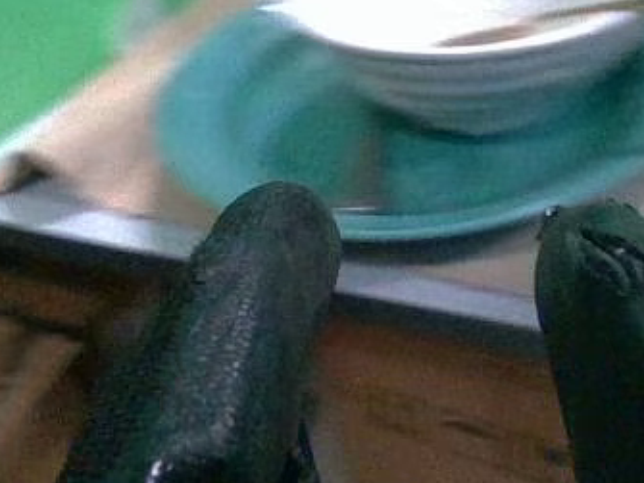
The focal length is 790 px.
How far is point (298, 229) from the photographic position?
87mm

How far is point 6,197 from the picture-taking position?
367 mm

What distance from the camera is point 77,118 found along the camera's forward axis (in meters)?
0.394

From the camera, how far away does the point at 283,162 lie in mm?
326

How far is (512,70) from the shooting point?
24.8 centimetres

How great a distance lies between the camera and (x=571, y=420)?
0.281ft

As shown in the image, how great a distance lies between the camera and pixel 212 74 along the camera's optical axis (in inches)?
13.96

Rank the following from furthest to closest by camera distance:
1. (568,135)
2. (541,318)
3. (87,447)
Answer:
1. (568,135)
2. (541,318)
3. (87,447)

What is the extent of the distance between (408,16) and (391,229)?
139 mm

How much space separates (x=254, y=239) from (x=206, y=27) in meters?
0.387

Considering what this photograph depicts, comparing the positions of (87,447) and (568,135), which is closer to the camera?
(87,447)

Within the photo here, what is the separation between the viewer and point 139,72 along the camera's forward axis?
1.378ft

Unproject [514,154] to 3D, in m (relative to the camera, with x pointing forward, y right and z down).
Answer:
(0.307, 0.077, -0.034)

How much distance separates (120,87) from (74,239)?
0.106m

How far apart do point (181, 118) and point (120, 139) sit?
0.050 m

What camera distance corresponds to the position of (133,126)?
14.83 inches

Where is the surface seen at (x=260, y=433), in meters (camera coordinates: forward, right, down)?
(0.064, -0.005, 0.015)

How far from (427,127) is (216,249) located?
10.20 inches

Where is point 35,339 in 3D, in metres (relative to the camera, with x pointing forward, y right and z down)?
(0.508, -0.178, 0.060)

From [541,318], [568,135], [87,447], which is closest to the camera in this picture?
[87,447]

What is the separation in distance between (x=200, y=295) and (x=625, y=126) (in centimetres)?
25.3

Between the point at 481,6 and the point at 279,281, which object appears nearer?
the point at 279,281
